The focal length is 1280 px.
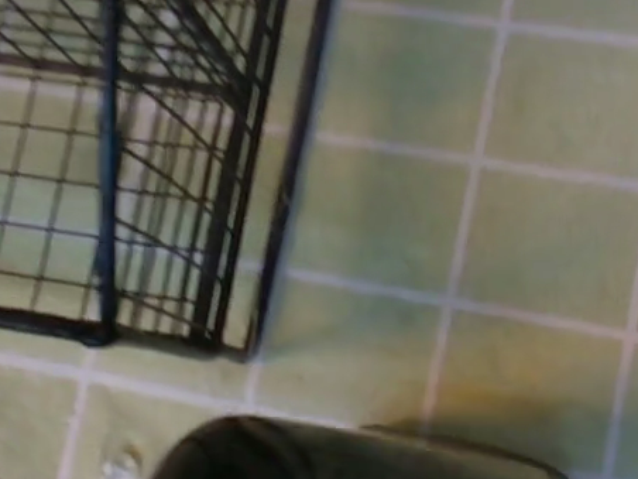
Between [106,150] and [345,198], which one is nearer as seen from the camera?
[106,150]

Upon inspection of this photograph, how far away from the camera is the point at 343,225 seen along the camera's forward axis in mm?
351

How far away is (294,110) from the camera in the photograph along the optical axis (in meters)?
0.358

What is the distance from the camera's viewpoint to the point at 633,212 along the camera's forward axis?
0.339 m

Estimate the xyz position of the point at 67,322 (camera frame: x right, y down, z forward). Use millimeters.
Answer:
(-47, 16, 238)

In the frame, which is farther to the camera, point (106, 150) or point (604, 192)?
point (604, 192)

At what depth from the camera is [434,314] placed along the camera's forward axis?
0.343 meters

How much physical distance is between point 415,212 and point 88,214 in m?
0.093

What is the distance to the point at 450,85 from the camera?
353 millimetres

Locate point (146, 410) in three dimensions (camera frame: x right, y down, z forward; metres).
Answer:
(-0.047, 0.047, 0.351)

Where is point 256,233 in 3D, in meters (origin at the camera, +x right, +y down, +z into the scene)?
(-0.017, -0.002, 0.353)

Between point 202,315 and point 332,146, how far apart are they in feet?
0.245

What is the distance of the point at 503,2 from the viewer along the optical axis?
355 millimetres

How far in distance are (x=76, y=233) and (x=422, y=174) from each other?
0.325ft

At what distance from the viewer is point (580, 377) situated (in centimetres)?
33.4

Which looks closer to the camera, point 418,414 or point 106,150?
point 106,150

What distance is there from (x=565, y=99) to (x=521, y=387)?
7.9 centimetres

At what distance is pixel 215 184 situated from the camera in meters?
0.358

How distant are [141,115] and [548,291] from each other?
0.410ft

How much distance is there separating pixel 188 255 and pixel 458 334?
0.076 metres

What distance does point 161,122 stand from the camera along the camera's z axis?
1.198 ft
